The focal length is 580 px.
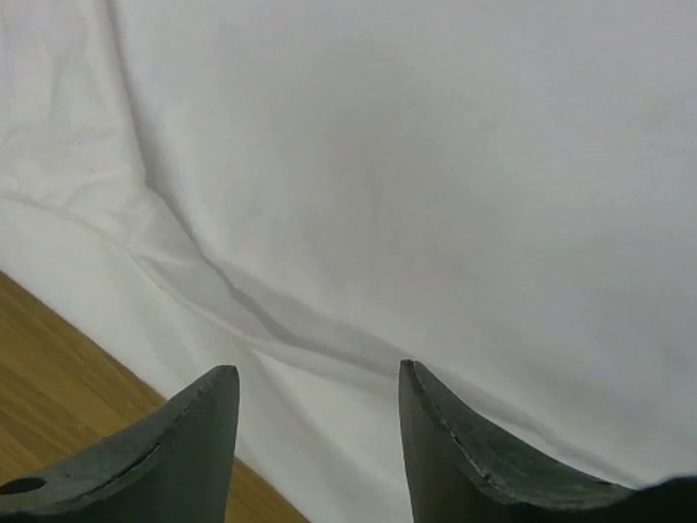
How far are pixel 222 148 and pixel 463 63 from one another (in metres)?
0.10

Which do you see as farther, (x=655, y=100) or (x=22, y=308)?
(x=22, y=308)

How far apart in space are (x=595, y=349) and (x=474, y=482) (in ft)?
0.50

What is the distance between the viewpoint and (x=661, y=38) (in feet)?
0.62

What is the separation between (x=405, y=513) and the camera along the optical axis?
23.2cm

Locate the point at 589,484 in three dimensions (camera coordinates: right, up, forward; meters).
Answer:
(0.030, -0.028, 0.071)

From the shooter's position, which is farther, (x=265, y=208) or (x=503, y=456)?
(x=265, y=208)

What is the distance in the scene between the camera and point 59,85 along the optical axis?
25.3 centimetres

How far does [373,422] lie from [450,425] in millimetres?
140

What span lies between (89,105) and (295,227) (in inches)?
4.19

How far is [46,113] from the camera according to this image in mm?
255

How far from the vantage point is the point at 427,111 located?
212 mm

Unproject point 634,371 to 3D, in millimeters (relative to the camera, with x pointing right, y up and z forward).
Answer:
(101, -39, 203)

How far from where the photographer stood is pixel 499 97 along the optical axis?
0.20 m

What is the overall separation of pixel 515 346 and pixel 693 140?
0.293 feet

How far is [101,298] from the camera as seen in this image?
0.26m

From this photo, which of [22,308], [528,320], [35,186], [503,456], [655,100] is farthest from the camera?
[22,308]

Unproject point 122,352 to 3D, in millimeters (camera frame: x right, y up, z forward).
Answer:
(-104, -42, 260)

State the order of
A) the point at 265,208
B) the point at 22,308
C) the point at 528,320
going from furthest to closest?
the point at 22,308, the point at 265,208, the point at 528,320

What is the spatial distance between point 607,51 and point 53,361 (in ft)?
0.91

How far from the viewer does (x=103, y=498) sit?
6.4 cm

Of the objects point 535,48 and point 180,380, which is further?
point 180,380

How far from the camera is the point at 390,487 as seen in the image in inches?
9.16
